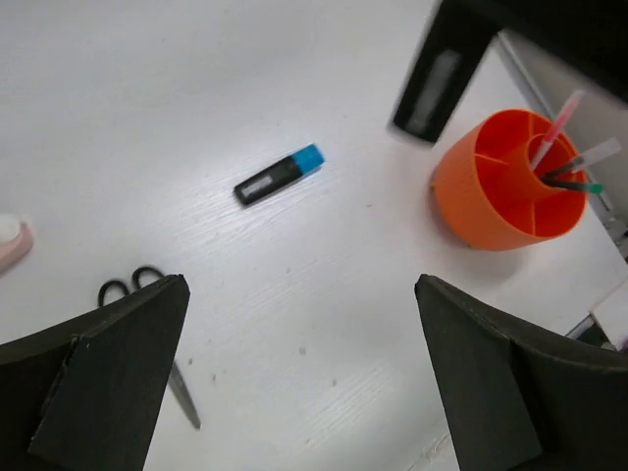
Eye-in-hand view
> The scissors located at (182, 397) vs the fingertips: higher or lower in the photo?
Lower.
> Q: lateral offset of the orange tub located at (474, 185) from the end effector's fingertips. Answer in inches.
right: 6.5
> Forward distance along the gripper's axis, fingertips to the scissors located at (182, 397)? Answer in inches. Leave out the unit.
1.1
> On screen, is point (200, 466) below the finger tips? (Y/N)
Y.
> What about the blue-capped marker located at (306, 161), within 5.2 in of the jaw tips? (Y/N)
N.
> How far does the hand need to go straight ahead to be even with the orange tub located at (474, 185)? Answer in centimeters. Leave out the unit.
20.2
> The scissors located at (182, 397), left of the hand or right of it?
left
